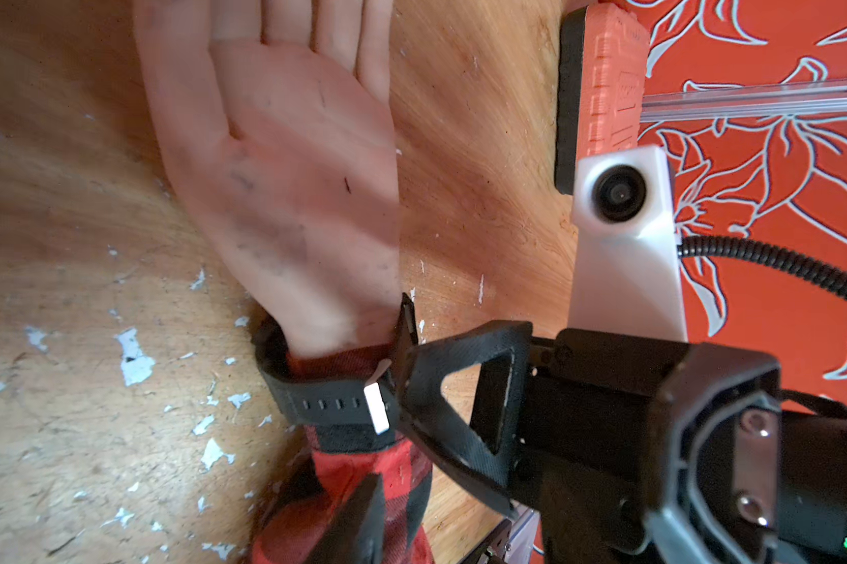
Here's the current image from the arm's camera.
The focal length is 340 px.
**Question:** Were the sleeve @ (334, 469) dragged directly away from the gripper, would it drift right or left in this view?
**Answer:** Left

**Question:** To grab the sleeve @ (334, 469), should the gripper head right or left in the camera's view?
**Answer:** Left

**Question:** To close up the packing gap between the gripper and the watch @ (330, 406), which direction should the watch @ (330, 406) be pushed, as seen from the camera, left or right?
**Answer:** Right

